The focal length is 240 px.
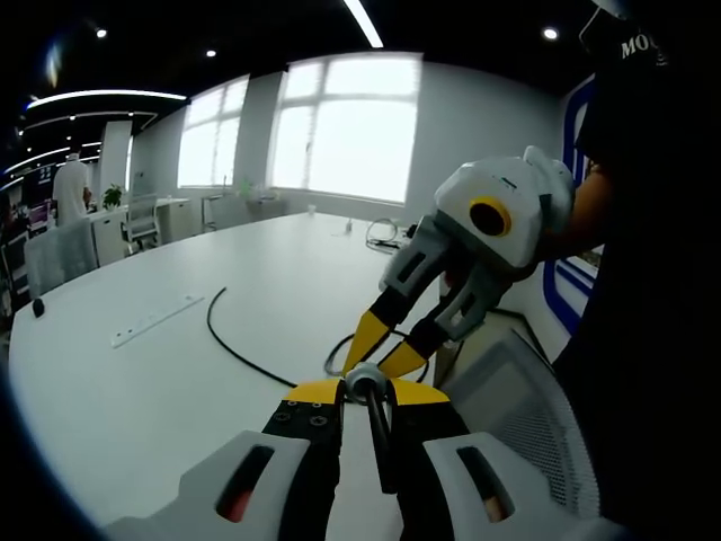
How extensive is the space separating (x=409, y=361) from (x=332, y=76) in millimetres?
3144

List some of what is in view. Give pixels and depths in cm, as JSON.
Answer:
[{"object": "gland", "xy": [366, 381], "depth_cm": 11.7}]

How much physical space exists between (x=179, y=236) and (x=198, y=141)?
1.871m

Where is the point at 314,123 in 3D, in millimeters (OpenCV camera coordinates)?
(-594, -1781, 2374)

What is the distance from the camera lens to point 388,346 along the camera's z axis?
468 millimetres

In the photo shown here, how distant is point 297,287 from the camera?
26.21 inches

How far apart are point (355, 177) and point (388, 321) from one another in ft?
8.263

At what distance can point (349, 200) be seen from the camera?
8.142 feet

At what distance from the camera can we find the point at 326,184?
2568 mm

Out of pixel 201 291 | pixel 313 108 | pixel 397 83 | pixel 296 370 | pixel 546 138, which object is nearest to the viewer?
pixel 296 370

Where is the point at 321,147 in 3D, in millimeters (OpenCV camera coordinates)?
(-500, -1463, 2445)

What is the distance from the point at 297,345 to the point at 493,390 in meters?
0.351

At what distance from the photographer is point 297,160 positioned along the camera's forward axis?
8.500 feet

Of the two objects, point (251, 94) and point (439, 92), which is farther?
point (251, 94)

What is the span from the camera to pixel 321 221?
1.740m

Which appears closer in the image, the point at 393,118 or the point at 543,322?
the point at 543,322

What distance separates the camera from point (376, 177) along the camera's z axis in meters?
2.359

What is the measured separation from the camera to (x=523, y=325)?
2.171m
